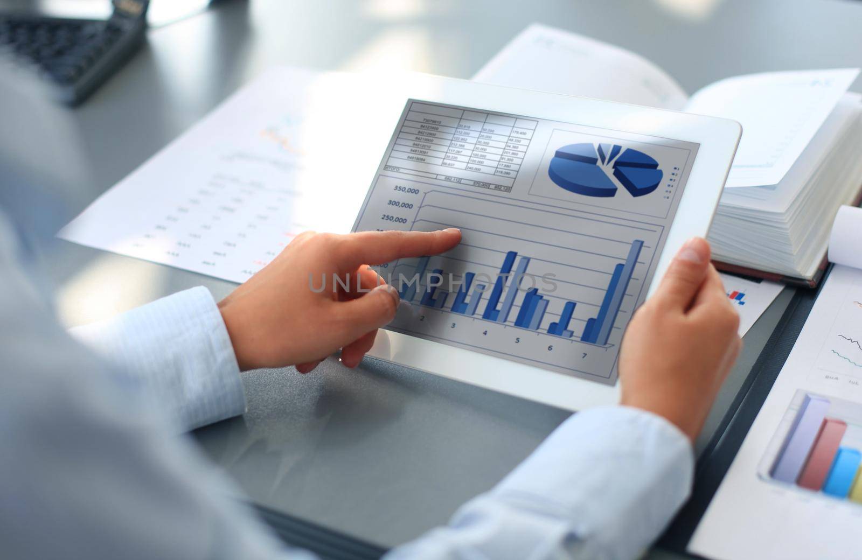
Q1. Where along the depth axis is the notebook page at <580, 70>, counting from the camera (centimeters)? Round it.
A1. ~85 cm

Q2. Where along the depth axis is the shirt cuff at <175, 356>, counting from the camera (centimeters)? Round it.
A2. ~59 cm

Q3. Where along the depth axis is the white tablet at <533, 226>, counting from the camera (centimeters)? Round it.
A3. ~64 cm

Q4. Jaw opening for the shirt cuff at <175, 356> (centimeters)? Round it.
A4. ~6 cm

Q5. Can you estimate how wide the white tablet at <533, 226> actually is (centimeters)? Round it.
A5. ~21 cm

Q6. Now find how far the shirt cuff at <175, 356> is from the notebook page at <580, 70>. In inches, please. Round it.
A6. ~17 in

